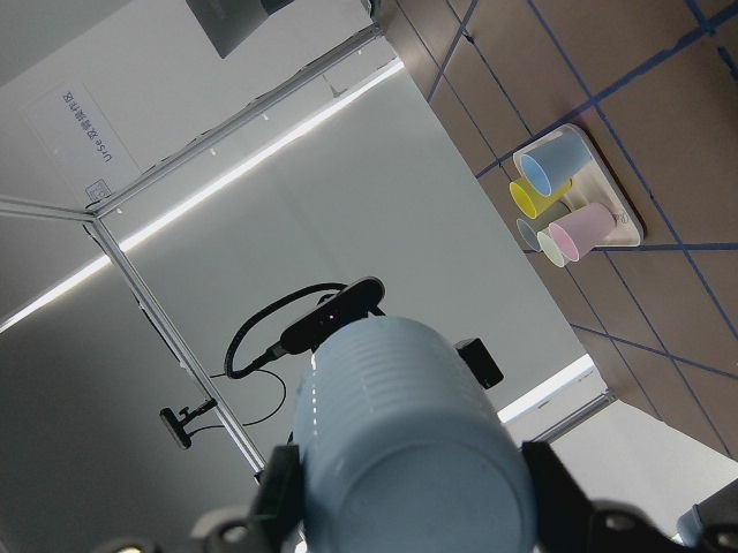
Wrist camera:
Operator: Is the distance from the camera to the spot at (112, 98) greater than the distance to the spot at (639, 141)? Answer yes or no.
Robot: Yes.
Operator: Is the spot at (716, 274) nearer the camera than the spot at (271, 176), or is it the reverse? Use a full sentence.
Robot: From the camera's viewpoint, the closer of the spot at (716, 274) and the spot at (271, 176) is the spot at (716, 274).
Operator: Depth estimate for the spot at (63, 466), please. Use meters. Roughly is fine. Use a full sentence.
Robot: The camera sees the spot at (63, 466) at a depth of 2.5 metres.
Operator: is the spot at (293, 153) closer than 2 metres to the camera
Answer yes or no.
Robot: No.
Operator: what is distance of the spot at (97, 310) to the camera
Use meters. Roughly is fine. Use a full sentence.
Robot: The spot at (97, 310) is at a depth of 2.5 metres.
